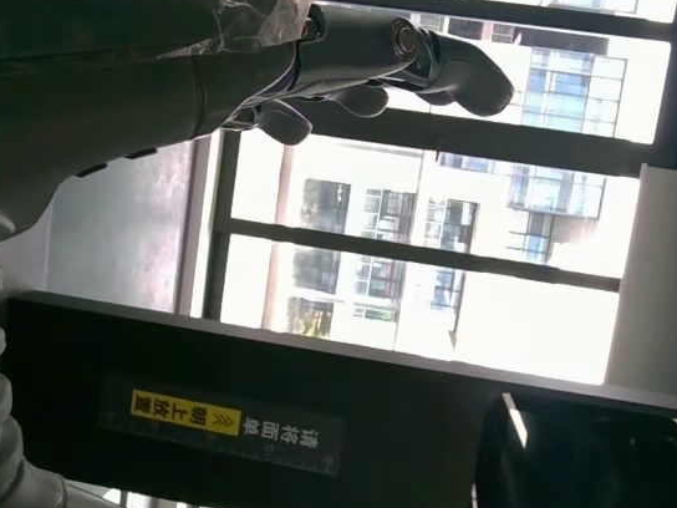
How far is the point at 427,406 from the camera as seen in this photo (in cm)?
40.2

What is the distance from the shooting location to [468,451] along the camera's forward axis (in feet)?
1.309

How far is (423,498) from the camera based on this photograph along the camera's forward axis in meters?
0.407

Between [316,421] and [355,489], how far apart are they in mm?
61

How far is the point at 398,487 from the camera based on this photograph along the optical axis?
410mm

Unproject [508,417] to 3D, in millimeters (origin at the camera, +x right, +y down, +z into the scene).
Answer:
(126, 121, 392)

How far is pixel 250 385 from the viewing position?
42.6cm

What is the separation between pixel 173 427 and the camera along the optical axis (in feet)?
1.443

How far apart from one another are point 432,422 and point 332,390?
7.9 centimetres

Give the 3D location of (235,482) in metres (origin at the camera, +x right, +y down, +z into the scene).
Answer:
(-0.081, 0.182, 0.433)

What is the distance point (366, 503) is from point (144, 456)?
184 mm

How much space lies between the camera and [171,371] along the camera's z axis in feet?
1.435

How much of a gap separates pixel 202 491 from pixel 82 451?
108 mm

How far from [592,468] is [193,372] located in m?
0.312

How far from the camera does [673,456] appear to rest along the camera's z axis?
37.5 cm

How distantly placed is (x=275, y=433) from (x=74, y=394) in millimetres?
174

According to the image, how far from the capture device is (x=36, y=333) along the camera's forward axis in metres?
0.456

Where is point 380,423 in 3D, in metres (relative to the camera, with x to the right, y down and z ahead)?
(0.032, 0.129, 0.409)
